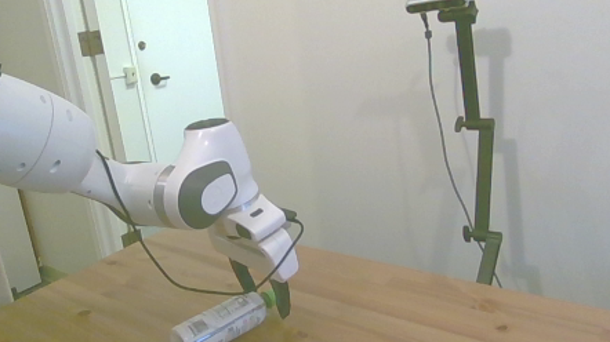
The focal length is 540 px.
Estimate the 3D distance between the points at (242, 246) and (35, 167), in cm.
40.4
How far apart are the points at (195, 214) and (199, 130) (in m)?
0.127
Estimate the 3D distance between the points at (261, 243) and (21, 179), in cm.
36.4
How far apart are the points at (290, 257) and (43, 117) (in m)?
0.422
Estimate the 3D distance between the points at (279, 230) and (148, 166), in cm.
21.7
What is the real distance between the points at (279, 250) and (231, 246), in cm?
12.6
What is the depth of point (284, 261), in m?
0.810
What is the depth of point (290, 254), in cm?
81.6
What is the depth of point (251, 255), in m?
0.859
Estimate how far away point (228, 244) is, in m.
0.911
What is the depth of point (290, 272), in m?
0.818
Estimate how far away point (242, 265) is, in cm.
93.9
